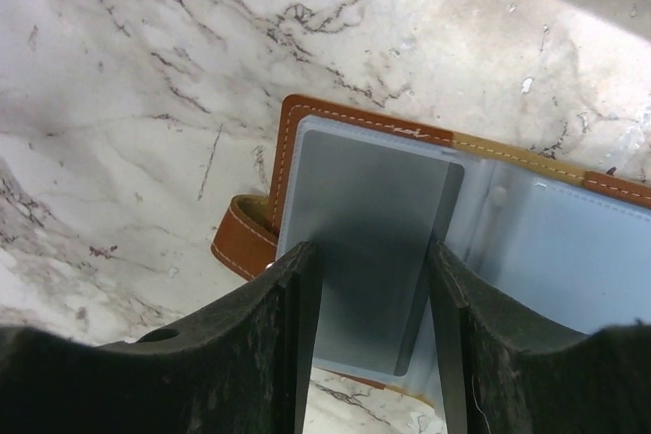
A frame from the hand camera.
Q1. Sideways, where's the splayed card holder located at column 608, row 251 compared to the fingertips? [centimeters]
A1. 7.2cm right

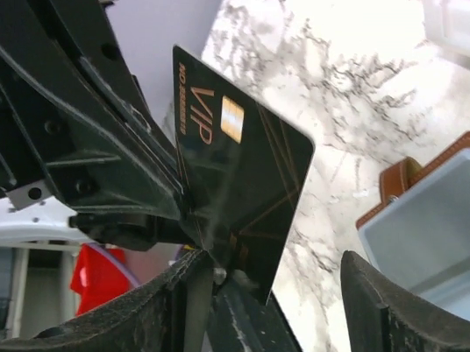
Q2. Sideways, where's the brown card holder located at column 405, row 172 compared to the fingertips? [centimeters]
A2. 8.1cm right

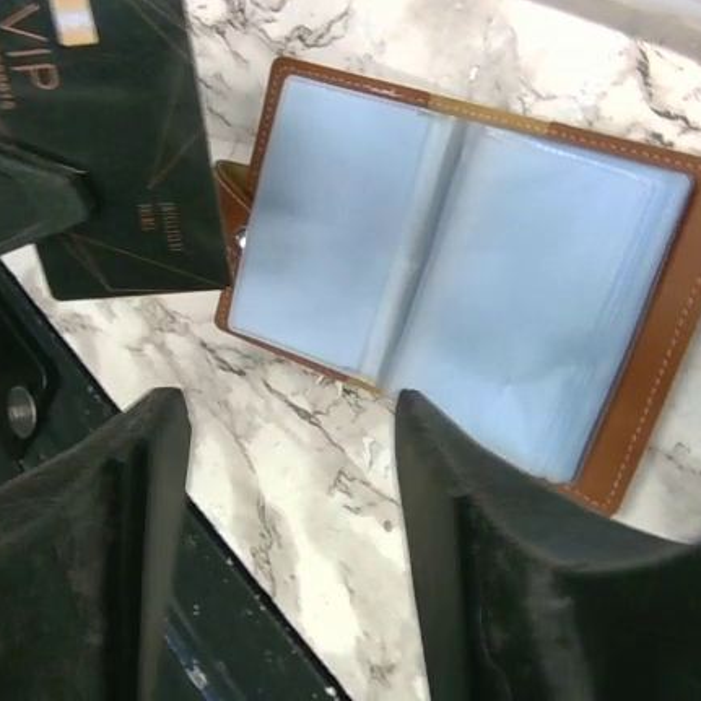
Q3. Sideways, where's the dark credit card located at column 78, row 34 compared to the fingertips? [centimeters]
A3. 5.0cm left

